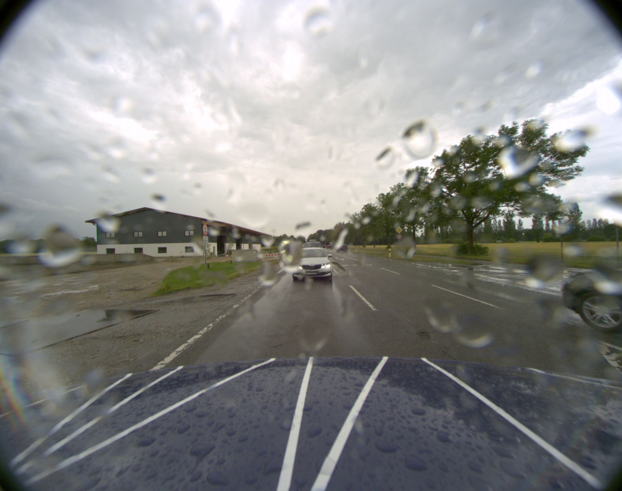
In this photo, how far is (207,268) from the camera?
21265mm

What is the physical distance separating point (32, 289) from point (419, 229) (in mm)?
41632

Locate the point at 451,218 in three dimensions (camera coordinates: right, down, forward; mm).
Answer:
(15508, -3277, 24295)

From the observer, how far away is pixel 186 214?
45.0 metres

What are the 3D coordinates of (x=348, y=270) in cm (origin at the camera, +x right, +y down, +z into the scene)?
(219, 136, 1309)

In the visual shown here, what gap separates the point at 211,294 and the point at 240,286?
1.42 meters

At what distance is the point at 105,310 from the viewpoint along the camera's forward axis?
7364 millimetres

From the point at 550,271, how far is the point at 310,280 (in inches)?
543

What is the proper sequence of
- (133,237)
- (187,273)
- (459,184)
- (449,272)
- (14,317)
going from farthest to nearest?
(133,237), (459,184), (187,273), (449,272), (14,317)

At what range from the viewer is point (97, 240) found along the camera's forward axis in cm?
4583

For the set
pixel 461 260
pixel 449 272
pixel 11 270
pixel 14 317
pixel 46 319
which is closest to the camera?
pixel 46 319

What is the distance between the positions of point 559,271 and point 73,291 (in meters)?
26.6

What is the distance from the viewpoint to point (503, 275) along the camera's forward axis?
10.9 meters

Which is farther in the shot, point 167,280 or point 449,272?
point 167,280

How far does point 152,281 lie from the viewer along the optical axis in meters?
14.7

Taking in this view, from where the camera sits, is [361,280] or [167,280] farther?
[167,280]

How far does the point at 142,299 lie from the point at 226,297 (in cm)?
434

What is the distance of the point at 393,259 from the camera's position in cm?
2243

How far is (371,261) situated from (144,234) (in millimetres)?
48688

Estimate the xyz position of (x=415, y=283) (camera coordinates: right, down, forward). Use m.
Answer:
(4.03, 1.42, 8.57)

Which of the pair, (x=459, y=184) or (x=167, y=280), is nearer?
(x=167, y=280)

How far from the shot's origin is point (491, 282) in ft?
29.8

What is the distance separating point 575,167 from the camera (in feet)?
63.2
